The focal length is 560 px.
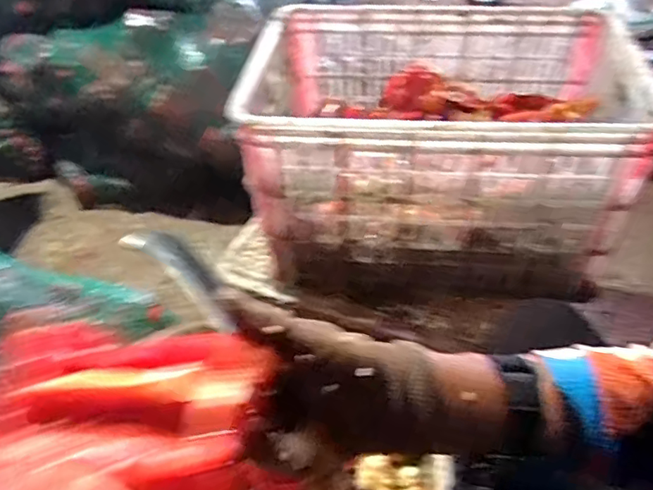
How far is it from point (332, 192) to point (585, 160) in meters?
0.306

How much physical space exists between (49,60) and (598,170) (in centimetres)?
111.7

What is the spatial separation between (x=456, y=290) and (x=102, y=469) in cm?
65.9

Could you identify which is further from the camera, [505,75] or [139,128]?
[139,128]

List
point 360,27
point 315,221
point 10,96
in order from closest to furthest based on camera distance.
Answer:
point 315,221, point 360,27, point 10,96

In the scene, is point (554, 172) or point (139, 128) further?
point (139, 128)

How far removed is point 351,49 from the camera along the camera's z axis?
3.094 feet

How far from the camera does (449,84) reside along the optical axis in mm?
963

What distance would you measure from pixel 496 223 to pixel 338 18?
424 mm

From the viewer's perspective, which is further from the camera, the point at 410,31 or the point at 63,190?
the point at 63,190

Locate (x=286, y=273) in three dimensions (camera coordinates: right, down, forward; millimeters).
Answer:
(-59, 42, 831)

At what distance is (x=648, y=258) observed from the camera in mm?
1443

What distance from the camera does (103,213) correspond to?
1.442 m

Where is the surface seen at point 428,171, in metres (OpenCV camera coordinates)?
(0.126, -0.090, 0.693)

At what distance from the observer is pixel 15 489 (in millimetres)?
208

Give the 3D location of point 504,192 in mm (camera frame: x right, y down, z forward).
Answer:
(225, -65, 705)

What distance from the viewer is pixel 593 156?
649 millimetres

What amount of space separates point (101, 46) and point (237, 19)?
305mm

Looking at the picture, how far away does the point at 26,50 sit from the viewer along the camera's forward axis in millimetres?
1282

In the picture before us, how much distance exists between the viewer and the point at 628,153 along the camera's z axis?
0.645 m

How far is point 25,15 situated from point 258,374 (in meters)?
1.318

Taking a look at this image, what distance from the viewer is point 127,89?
1219mm

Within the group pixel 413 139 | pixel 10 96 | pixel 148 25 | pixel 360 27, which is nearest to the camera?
pixel 413 139
